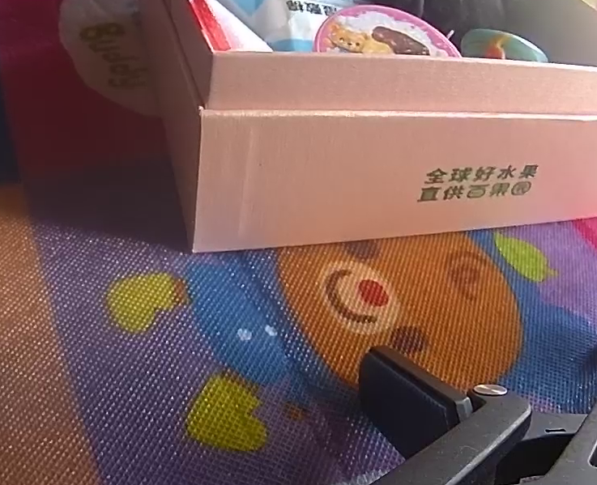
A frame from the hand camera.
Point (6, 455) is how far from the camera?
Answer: approx. 12.6 centimeters
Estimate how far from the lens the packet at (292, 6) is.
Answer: approx. 22.8 centimeters
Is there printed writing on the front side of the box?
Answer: Yes, there is.
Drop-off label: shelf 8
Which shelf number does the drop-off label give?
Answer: The label gives shelf 8.
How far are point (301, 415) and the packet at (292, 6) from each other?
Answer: approx. 15.7 centimeters
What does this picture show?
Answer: A pale pink box holding several colorful items sits on a cartoon-patterned fabric, with part of a black gripper at the lower right.
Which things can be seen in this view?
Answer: A pink box with packaged items inside, a colorful cartoon-print cloth, and a black gripper.
